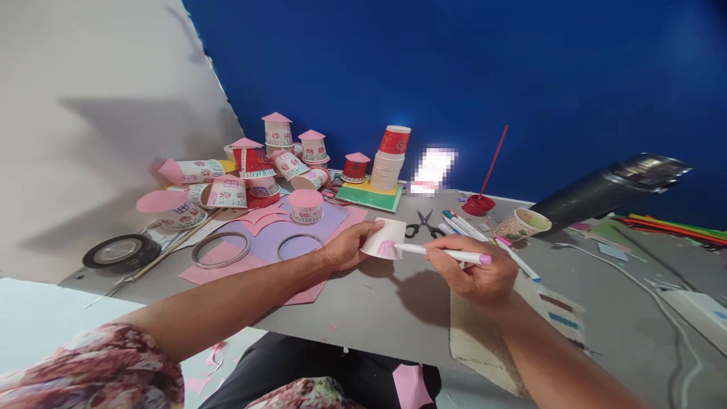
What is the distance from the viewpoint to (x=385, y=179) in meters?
0.464

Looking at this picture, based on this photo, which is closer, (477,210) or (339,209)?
(339,209)

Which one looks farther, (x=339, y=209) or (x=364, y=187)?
(x=364, y=187)

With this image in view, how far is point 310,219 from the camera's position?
0.378 metres

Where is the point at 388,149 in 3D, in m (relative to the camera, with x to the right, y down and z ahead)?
(0.071, -0.173, 0.411)

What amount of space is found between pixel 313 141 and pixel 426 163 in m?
0.300

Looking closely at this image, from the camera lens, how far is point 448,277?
18.6cm

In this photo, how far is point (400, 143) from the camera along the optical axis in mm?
404

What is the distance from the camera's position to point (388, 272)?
0.322 m

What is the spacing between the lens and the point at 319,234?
0.361 m

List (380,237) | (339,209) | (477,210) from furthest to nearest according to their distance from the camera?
(477,210) → (339,209) → (380,237)

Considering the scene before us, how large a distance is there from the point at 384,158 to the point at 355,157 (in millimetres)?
79

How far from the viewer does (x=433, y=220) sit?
17.05 inches

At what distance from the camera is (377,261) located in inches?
13.23

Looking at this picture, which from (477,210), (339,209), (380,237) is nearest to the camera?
(380,237)

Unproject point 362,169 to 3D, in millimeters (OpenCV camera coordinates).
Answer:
(14, -132, 481)

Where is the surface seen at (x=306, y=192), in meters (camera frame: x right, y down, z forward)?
(-0.099, -0.036, 0.356)

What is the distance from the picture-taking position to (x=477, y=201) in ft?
1.530

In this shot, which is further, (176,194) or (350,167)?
(350,167)

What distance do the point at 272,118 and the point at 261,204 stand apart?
0.830 feet

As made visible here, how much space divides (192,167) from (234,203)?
117mm

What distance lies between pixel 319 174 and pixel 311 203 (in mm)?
130

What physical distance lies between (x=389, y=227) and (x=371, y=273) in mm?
122
